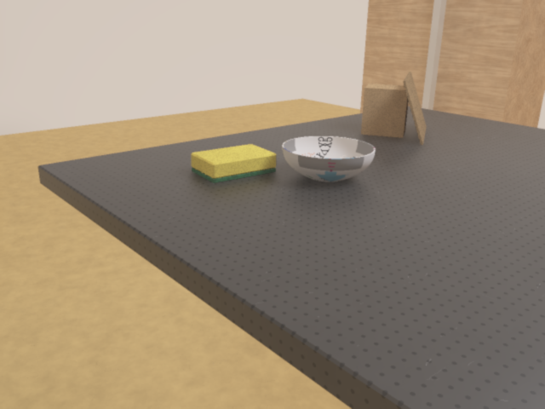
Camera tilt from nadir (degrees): 70°
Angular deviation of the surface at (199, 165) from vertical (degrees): 1°
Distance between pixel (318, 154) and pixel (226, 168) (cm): 15.7cm
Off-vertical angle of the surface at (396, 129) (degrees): 0°
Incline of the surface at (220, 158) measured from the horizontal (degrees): 1°
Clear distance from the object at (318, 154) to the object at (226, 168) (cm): 1.2cm
